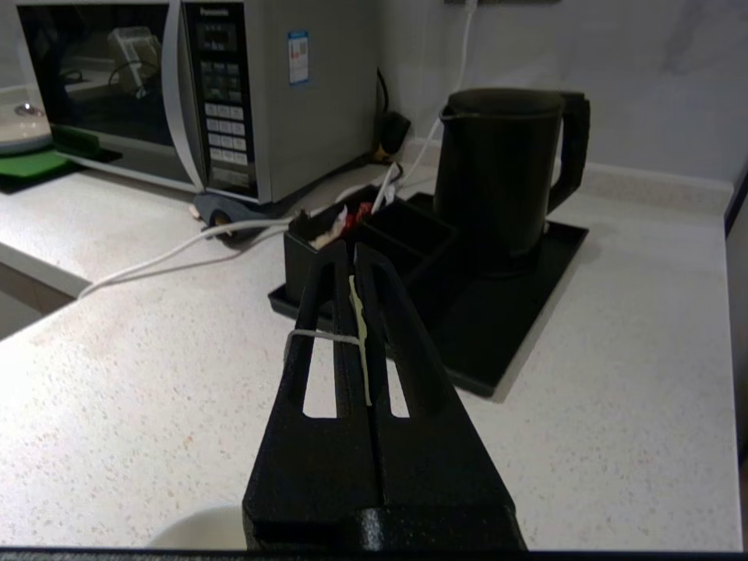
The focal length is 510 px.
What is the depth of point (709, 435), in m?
0.38
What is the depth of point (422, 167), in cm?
90.2
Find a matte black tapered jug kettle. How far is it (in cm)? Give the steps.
Position in the image: (495, 193)
Opposite edges: (504, 275), (516, 89)
Span in the image = sqrt((516 - 504)**2 + (275 - 89)**2) = 186 px
Physical span ~ 19.9 cm
Depth = focal length * physical span / span in the image = 510 * 19.9 / 186 = 54.6 cm
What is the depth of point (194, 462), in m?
0.37
